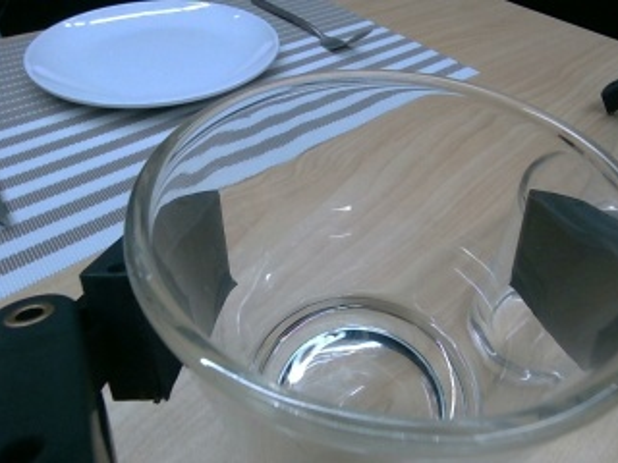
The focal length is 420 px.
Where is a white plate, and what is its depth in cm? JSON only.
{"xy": [145, 53], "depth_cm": 36.7}
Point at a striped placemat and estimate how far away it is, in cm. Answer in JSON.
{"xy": [68, 149], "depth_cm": 27.8}
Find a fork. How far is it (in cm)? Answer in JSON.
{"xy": [333, 43], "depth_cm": 41.2}
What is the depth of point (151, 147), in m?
0.284
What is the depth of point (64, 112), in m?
0.308
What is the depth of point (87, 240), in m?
0.226
